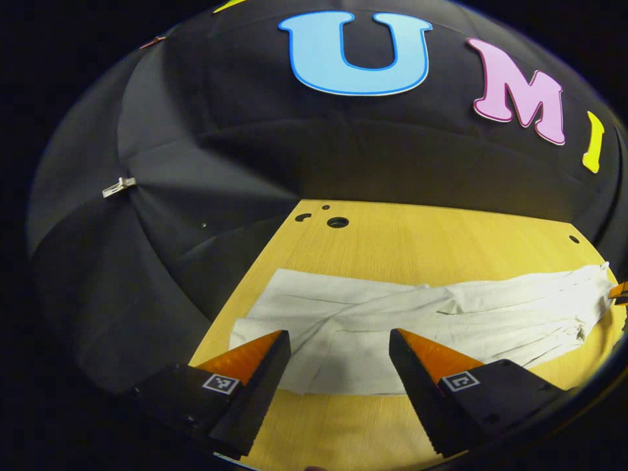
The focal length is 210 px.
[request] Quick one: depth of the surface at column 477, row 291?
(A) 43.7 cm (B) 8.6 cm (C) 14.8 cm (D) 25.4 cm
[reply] D
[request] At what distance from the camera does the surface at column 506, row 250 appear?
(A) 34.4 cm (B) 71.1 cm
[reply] A
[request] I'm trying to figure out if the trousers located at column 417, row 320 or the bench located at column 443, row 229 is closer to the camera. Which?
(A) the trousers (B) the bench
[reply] A
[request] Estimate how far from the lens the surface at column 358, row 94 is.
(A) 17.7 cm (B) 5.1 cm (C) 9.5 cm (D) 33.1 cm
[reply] D
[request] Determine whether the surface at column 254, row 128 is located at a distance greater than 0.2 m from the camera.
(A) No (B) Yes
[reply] B
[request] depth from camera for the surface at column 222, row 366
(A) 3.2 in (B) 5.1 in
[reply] A
